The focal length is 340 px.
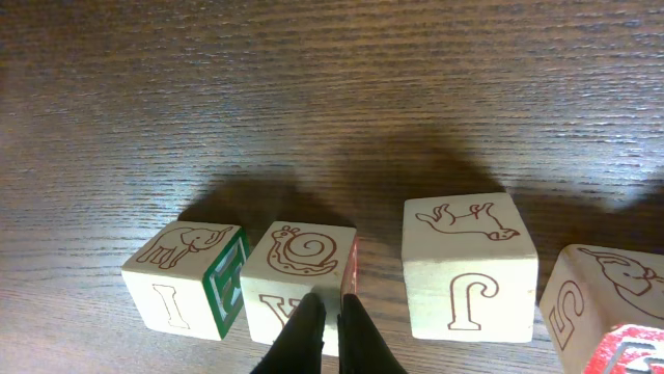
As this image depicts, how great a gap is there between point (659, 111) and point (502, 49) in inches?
1.60

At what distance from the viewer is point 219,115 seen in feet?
0.36

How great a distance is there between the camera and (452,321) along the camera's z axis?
0.09 meters

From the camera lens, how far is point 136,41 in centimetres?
10.3

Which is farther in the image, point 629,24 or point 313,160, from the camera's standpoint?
point 313,160

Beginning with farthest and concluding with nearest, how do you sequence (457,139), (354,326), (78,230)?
(78,230) → (457,139) → (354,326)

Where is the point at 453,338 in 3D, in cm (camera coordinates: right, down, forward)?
(3.4, 4.1, 9.1)

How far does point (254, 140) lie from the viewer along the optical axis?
0.362ft

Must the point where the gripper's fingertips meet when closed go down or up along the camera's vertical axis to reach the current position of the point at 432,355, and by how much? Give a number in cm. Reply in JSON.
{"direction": "down", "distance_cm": 3.6}

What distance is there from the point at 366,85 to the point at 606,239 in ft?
0.28

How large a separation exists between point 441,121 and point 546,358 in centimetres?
10.3

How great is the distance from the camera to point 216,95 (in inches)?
4.16

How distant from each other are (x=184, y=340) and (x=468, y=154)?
0.17m

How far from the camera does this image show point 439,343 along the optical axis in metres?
0.14

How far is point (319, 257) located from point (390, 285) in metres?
0.04

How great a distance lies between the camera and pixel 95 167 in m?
0.13

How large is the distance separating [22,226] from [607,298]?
23.1 centimetres

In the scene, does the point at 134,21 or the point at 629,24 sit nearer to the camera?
the point at 629,24

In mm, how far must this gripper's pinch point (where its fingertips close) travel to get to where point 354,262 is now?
22

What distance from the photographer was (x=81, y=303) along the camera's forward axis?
0.18 m

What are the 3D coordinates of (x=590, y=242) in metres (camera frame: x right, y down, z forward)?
(0.079, 0.017, 0.101)

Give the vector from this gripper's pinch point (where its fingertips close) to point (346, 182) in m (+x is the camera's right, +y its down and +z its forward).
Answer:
(0.006, -0.036, 0.015)

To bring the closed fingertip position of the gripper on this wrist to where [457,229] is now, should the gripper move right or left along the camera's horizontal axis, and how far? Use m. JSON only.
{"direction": "right", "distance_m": 0.034}

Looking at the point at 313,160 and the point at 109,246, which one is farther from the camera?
the point at 109,246

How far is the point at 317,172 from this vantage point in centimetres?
11.1

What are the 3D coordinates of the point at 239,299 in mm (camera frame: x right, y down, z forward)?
(-33, 42, 123)

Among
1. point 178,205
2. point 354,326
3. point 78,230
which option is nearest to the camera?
point 354,326
